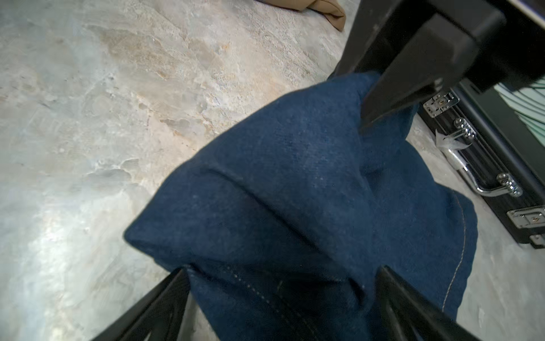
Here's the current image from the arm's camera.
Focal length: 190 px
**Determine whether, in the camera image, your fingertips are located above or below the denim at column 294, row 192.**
The fingertips appear below the denim at column 294, row 192 in the camera image.

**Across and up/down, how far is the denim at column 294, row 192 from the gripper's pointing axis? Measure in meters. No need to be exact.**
Shift 0.01 meters right and 0.04 meters up.

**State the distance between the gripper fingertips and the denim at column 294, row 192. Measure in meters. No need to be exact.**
Close to 0.04 meters.

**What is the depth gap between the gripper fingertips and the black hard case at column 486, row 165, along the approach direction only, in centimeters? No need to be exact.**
20 centimeters forward.

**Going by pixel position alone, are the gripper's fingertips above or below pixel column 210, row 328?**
The gripper's fingertips appear above pixel column 210, row 328 in the picture.

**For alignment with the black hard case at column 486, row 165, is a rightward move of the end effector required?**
Yep

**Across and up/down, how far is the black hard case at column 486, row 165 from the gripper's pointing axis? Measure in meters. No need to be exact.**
Move 0.31 meters right and 0.03 meters down.

